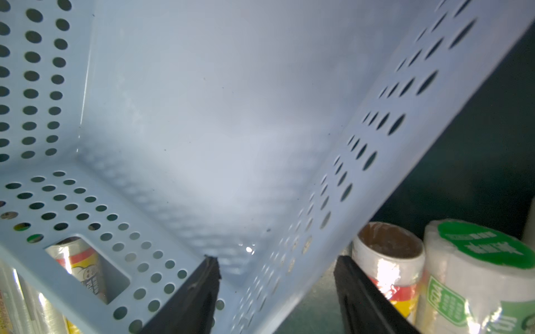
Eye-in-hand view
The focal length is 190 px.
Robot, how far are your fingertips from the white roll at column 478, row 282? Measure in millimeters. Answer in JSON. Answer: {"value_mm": 101}
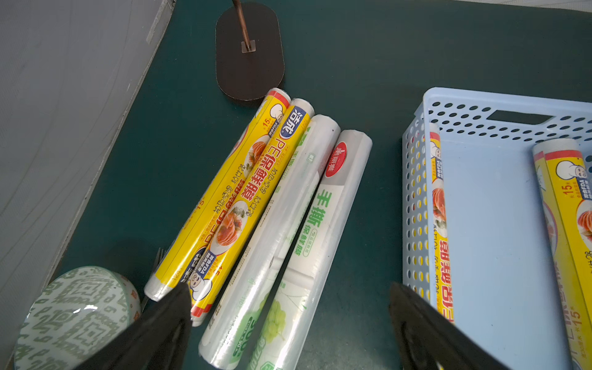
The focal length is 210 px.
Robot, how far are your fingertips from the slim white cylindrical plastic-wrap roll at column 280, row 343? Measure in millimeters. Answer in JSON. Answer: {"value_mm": 161}
